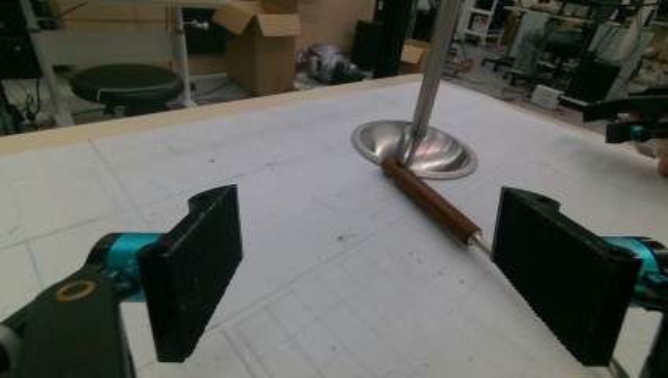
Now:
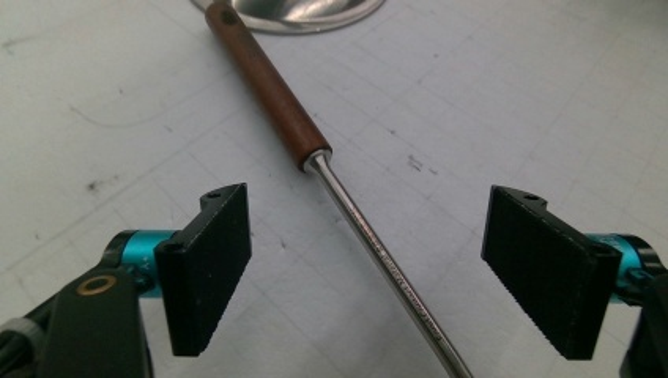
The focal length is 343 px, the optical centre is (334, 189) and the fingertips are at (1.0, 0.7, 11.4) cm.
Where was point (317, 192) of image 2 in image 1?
[473, 257]
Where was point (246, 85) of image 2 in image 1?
[411, 200]
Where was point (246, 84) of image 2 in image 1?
[410, 199]
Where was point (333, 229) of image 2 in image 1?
[487, 277]
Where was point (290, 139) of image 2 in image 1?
[456, 225]
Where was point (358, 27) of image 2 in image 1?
[464, 179]
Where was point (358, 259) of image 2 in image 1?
[508, 294]
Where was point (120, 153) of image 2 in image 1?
[350, 224]
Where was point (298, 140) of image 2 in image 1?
[461, 226]
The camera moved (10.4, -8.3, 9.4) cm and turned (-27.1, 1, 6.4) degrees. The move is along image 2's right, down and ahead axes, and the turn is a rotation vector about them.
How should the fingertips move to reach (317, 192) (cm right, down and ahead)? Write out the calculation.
Same point in image 1: (473, 257)
Lens distortion: small
Corrected for the turn = (473, 257) rotated by (27.1, -1, -6.4) degrees = (468, 75)
Parallax in x = 468 - 317 = 151 px
Pixels from centre = 468 - 334 = 134 px
Depth = (focal length * move right - pixels from centre * move ahead) / parallax = (343 * 10.4 - 134 * 9.4) / 151 = (3567.2 - 1259.6) / 151 = 2307.6 / 151 = 15.3 cm
Right of the camera = (x - centre x) * depth / focal length = (317 - 334) * 15.3 / 343 = -0.8 cm
Down from the camera = (y - centre y) * depth / focal length = (192 - 189) * 15.3 / 343 = 0.1 cm
Offset = (right, down, depth) - fingertips = (-0.8, 0.1, 15.3) - (1.0, 0.7, 11.4) = (-1.8, -0.6, 3.9) cm
Between the fingers? no
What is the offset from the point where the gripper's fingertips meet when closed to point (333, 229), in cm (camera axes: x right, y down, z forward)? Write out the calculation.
Same point in image 1: (487, 277)
Lens distortion: small
Corrected for the turn = (487, 277) rotated by (27.1, -1, -6.4) degrees = (480, 94)
Parallax in x = 480 - 333 = 147 px
Pixels from centre = 480 - 334 = 146 px
Depth = (focal length * move right - pixels from centre * move ahead) / parallax = (343 * 10.4 - 146 * 9.4) / 147 = (3567.2 - 1372.4) / 147 = 2194.8 / 147 = 14.9 cm
Right of the camera = (x - centre x) * depth / focal length = (333 - 334) * 14.9 / 343 = 0.0 cm
Down from the camera = (y - centre y) * depth / focal length = (229 - 189) * 14.9 / 343 = 1.7 cm
Offset = (right, down, depth) - fingertips = (0.0, 1.7, 14.9) - (1.0, 0.7, 11.4) = (-1.0, 1.0, 3.5) cm
Between the fingers? no
